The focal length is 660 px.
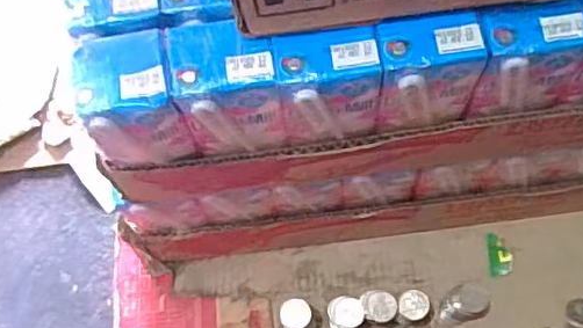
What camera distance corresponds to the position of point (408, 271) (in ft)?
1.722

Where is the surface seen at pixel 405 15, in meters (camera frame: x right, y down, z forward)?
(0.055, -0.070, 0.316)

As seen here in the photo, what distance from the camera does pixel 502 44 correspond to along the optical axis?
0.314 meters

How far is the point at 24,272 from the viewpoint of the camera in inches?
21.76

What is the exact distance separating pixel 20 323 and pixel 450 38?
41.1 cm

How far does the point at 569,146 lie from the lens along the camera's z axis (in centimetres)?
42.2

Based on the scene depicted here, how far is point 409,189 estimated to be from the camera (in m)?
0.458

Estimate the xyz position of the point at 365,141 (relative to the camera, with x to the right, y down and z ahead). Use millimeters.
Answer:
(42, -12, 368)

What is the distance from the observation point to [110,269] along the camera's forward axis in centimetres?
54.8

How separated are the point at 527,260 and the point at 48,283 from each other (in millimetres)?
389

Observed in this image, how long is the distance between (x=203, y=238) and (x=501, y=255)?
9.17 inches

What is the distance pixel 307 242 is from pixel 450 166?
0.139 metres

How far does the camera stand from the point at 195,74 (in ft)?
1.033

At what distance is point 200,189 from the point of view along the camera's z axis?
16.56 inches

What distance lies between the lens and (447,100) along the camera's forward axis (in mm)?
348

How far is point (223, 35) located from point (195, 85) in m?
0.029

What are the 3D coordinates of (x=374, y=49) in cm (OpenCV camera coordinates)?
(4.0, -5.4, 31.4)

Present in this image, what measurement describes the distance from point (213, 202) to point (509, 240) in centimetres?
24.6
